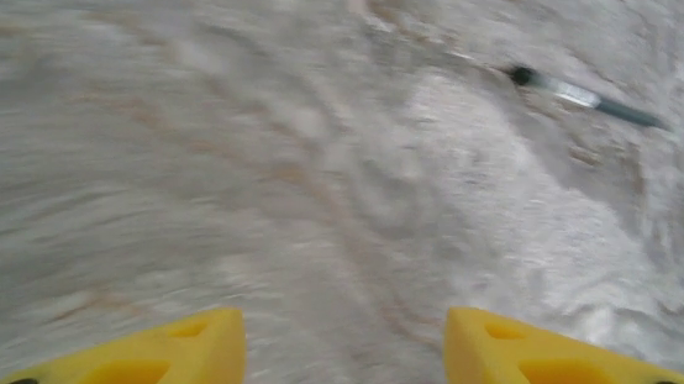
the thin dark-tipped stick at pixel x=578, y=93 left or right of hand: Right
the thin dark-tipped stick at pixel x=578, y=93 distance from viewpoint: 242 mm
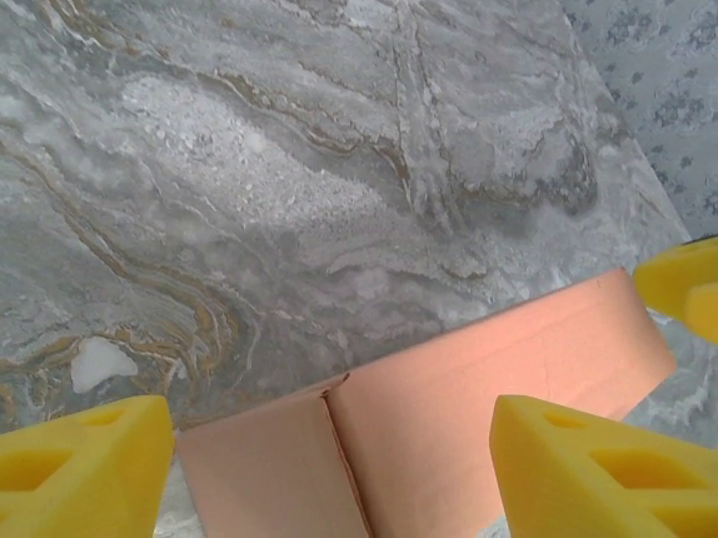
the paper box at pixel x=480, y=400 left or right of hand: Right
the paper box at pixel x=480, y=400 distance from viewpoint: 125 mm
